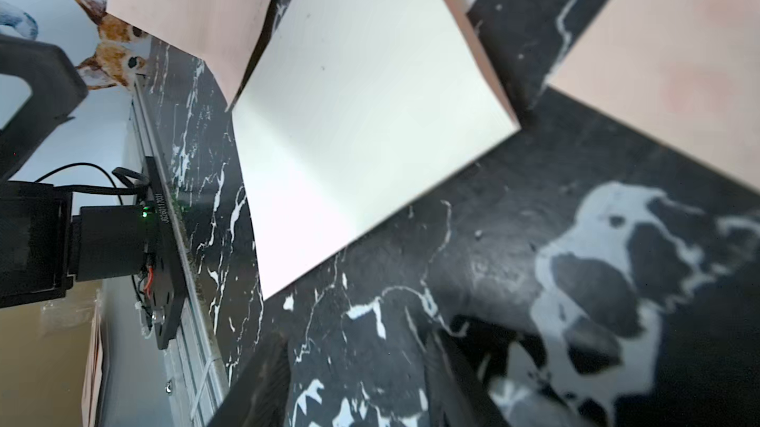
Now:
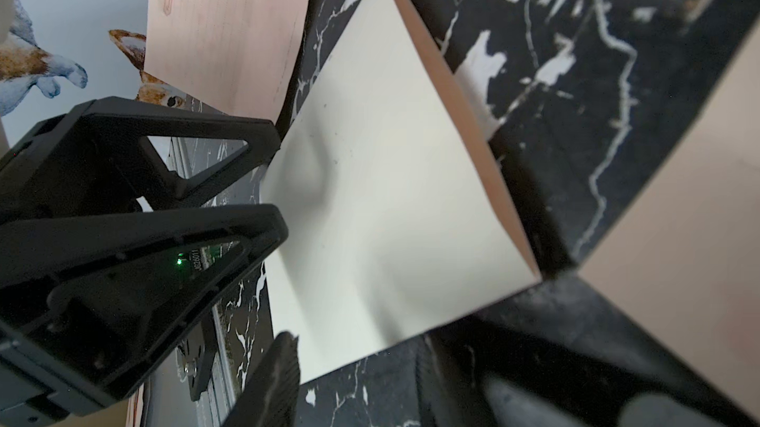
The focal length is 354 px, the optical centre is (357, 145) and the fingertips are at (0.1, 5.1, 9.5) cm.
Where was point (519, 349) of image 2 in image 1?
[491, 189]
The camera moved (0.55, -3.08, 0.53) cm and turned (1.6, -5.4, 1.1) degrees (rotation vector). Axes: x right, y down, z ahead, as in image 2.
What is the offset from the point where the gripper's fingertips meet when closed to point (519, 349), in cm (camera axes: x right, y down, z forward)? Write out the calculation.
Same point in image 1: (491, 189)
Lens distortion: small
Without the rotation = (491, 189) rotated by (-1.6, 5.4, -1.1) degrees = (532, 198)
Disparity in y = 198 − 349 = -151 px
Pixels from centre = 198 − 145 = 53 px
Depth = (focal length × move down − pixels from centre × move ahead) ÷ disparity = (354 × (-3.08) − 53 × 0.53) ÷ (-151) = (-1090.32 − 28.09) ÷ (-151) = -1118.41 ÷ (-151) = 7.4 cm
Right of the camera ≈ 3.4 cm
Down from the camera ≈ 4.0 cm
From the fingertips = (right, down, depth) − fingertips = (3.4, 4.0, 7.4) − (0.1, 5.1, 9.5) = (3.3, -1.1, -2.1) cm
If I closed now, would that point be between the fingertips? no
